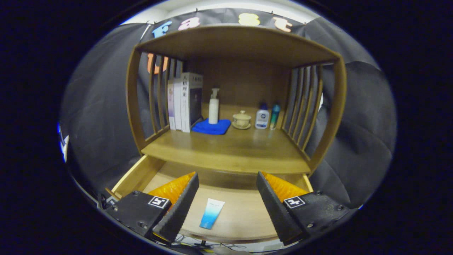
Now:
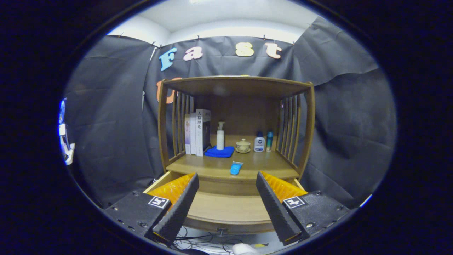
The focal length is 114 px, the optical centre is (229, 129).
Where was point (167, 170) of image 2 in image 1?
[143, 154]
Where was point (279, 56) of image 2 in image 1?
[289, 30]
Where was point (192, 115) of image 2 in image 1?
[176, 81]
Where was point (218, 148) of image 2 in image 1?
[210, 121]
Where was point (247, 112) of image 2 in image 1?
[250, 78]
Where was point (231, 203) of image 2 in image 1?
[221, 199]
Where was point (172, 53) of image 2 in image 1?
[166, 26]
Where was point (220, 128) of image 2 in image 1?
[213, 96]
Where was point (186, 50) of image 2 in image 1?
[182, 22]
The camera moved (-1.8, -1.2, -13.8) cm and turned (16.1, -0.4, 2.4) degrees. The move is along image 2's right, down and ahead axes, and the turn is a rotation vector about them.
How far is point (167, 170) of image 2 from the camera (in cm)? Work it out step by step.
Match in image 1: (143, 154)
Lens distortion: too large to triangulate
Estimated depth ≈ 38.9 cm
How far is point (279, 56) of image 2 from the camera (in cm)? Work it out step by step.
Match in image 1: (289, 30)
Lens distortion: too large to triangulate
Estimated depth ≈ 89.2 cm
